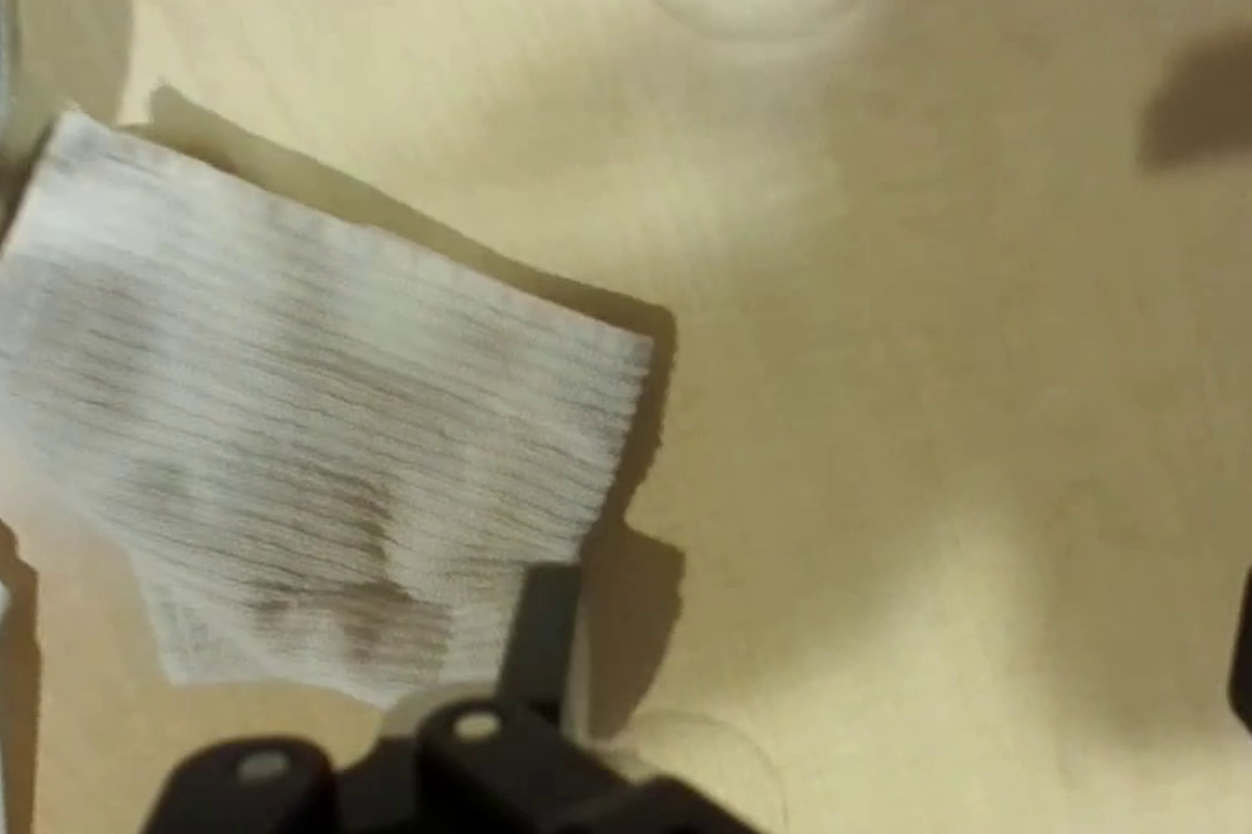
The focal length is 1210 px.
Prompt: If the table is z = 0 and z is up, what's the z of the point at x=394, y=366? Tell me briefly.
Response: The point at x=394, y=366 is 1.8 centimetres above the table.

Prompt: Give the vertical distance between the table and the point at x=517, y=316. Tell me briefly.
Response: Relative to the table, the height of the point at x=517, y=316 is 1.7 centimetres.

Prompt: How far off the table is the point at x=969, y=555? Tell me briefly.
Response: Measured up from the table, the point at x=969, y=555 is at 0.0 centimetres.

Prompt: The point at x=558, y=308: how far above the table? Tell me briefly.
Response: Measured up from the table, the point at x=558, y=308 is at 1.6 centimetres.

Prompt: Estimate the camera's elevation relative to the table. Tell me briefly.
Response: The lens's height over the table is 38.8 centimetres.

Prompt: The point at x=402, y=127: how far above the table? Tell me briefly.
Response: Relative to the table, the height of the point at x=402, y=127 is 0.0 centimetres.

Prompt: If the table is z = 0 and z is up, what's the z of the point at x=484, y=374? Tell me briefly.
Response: The point at x=484, y=374 is 1.9 centimetres above the table.

